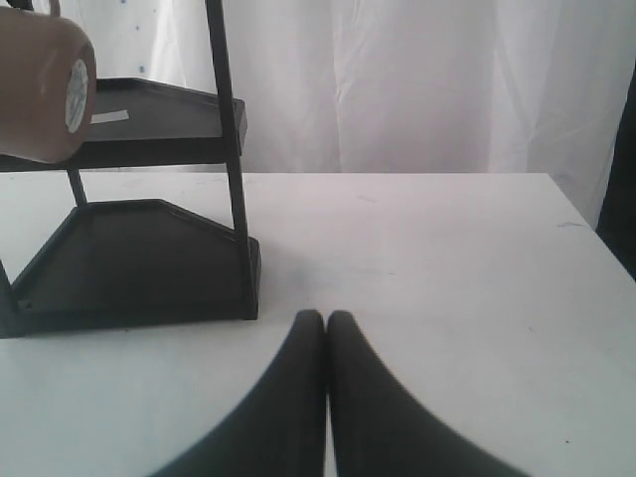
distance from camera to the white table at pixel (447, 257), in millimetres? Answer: 535 mm
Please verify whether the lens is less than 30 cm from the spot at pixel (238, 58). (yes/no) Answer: no
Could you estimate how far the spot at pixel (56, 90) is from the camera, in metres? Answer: 0.288 m
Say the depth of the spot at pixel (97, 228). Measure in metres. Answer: 0.579 m
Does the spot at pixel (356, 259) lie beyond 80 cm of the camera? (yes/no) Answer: no
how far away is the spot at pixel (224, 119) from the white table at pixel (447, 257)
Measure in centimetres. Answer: 30.2 cm
